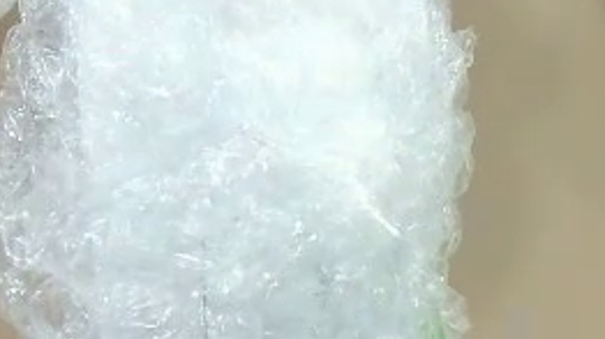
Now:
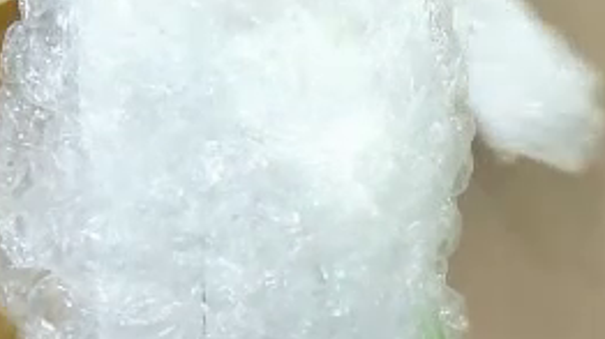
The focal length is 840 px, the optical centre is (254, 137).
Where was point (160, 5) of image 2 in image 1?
moved
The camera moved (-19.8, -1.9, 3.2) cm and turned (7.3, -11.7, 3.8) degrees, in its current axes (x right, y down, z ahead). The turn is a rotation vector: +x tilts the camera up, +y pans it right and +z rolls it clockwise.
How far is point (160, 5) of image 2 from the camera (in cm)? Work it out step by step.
In image 1: it moved, so can't triangulate
Depth: about 9.9 cm
